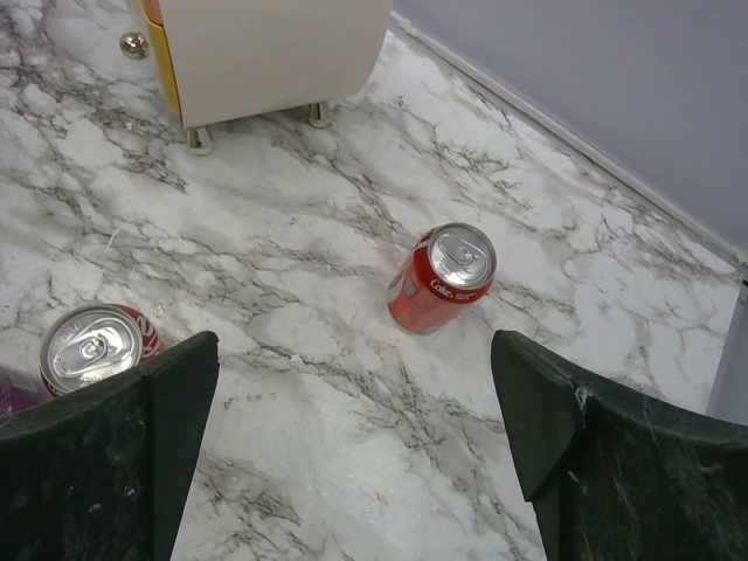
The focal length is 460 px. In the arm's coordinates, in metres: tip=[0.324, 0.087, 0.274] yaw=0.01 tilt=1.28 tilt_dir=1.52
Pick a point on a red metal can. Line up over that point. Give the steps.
Red metal can: at (448, 271)
Spot straight below the gripper: (298, 422)
Offset right in the image ~ 0.095 m
Offset up in the image ~ 0.095 m
Image right, in the arm's axes = (cos(yaw), sin(yaw)) = (cos(0.01), sin(0.01)) = (1.000, 0.010)
Image up, in the arm's axes = (-sin(yaw), cos(yaw)) = (-0.010, 1.000)
Move = offset right * image right + offset up * image up = 0.095 * (1.000, 0.010) + 0.095 * (-0.010, 1.000) = (0.094, 0.096) m
Goal = tip + move = (0.324, 0.087) + (0.094, 0.096) = (0.418, 0.183) m
Distance to move = sqrt(0.094**2 + 0.096**2) = 0.134 m
Lined up before moving (within 0.02 m)? 0.134 >= 0.02, so no
